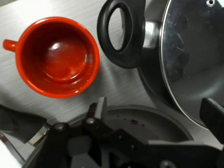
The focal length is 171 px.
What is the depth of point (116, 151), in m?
0.086
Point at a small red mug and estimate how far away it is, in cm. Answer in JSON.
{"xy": [57, 57], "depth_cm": 26.6}
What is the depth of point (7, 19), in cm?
24.1
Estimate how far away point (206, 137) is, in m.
0.375
